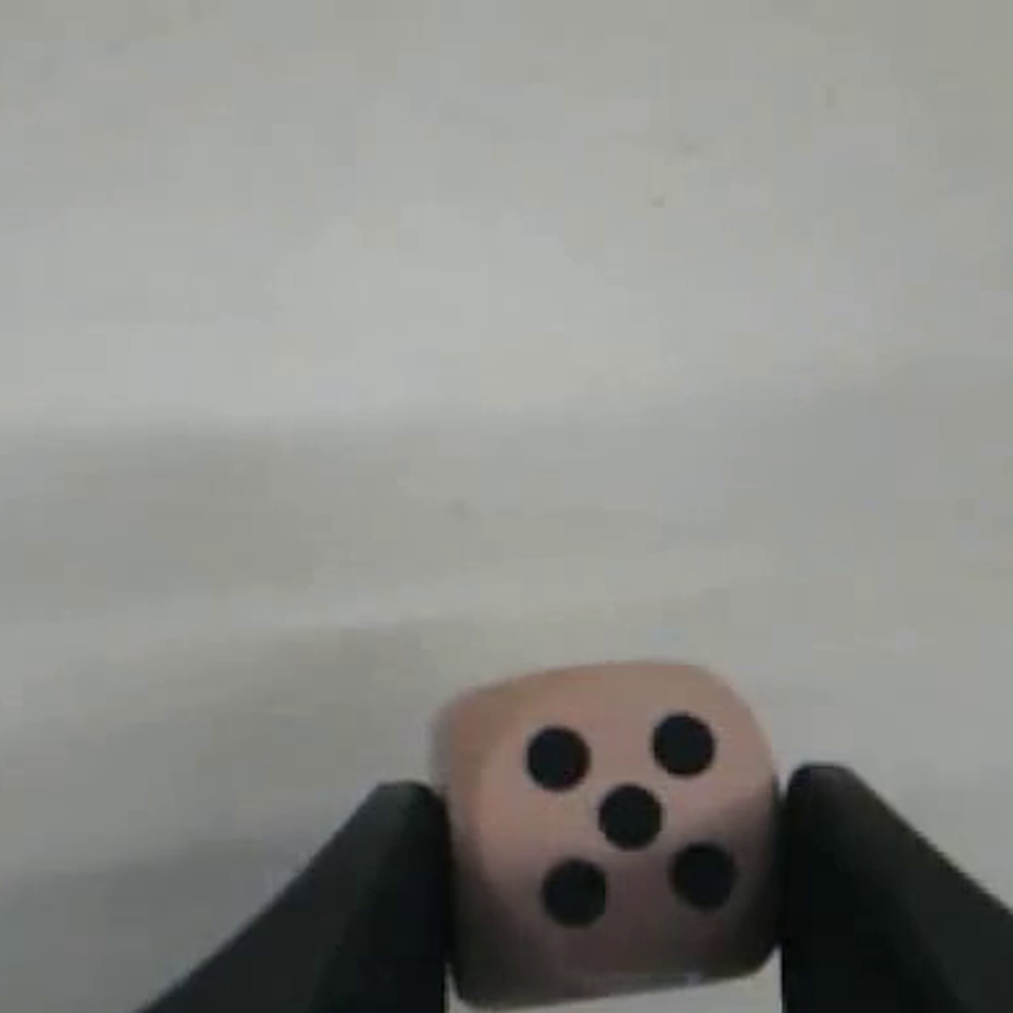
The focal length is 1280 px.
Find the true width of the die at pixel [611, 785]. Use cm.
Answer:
2.9 centimetres
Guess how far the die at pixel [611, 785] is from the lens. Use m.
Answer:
0.115 metres
